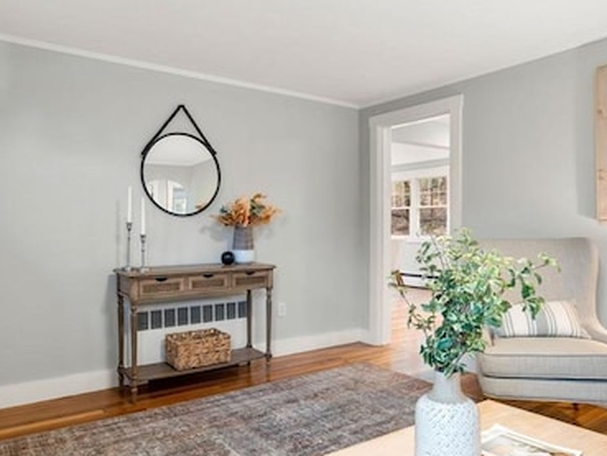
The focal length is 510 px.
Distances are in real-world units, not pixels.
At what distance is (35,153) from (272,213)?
68.2 inches

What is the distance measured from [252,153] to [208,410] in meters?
2.08

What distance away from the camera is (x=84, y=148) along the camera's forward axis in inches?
134

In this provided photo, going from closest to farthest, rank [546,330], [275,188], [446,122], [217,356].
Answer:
[546,330] < [217,356] < [275,188] < [446,122]

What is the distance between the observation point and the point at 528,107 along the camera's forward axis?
351cm

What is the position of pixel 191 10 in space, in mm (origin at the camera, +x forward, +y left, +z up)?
(2745, 606, 1172)

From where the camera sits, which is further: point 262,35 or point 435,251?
point 262,35

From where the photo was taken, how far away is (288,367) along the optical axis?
397cm

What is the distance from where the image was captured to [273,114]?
14.2ft

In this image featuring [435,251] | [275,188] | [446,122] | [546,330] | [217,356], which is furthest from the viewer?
[446,122]

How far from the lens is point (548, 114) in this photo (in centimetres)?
341

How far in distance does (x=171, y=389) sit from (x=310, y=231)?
182 centimetres

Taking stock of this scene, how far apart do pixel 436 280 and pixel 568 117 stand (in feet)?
8.45

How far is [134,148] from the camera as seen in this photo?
3587 mm

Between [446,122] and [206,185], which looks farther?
[446,122]

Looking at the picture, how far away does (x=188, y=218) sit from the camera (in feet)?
12.7

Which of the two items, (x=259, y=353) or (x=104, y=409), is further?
(x=259, y=353)

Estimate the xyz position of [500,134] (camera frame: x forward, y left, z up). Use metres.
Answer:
(3.67, -1.42, 0.68)

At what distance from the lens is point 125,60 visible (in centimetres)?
352

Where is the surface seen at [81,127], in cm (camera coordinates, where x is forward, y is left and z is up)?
(338, 149, 67)

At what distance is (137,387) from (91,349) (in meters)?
0.43

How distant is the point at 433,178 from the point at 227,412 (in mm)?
6453

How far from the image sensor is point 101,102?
3.45m
